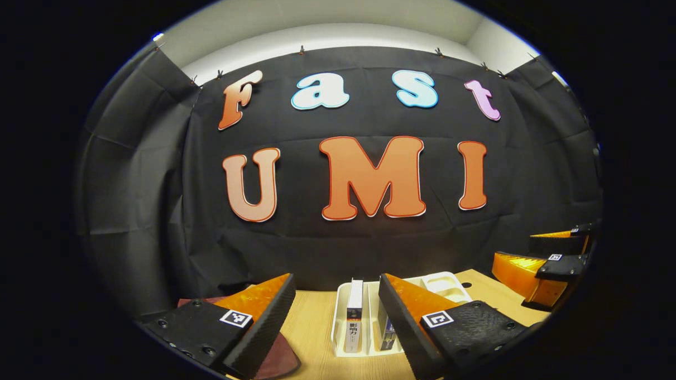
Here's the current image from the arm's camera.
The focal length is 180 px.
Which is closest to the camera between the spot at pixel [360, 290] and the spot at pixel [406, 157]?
The spot at pixel [360, 290].
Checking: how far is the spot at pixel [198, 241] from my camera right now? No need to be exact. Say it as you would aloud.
Sixty-three centimetres.
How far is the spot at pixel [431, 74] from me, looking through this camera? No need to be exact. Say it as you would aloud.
Fifty-seven centimetres.
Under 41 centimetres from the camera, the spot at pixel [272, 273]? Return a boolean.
False
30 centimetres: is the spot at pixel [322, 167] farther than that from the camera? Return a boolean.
True
